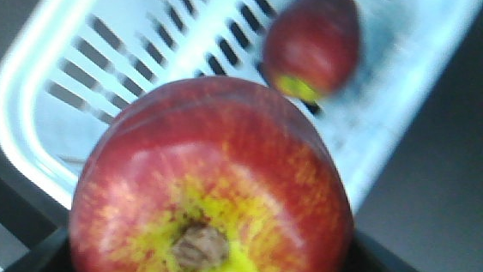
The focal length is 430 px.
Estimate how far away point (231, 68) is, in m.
0.36
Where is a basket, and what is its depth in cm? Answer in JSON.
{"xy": [116, 30], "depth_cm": 29.2}
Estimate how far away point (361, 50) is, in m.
0.32
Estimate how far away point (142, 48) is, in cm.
31.6
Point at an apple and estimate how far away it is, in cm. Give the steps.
Pixel: (211, 222)
Endpoints: (83, 171), (341, 262)
Span in pixels = sqrt((341 - 83)^2 + (262 - 171)^2) = 274 px
Actual span: about 6.7 cm
Depth = focal length * actual span / span in pixels = 430 * 6.7 / 274 = 10.5 cm
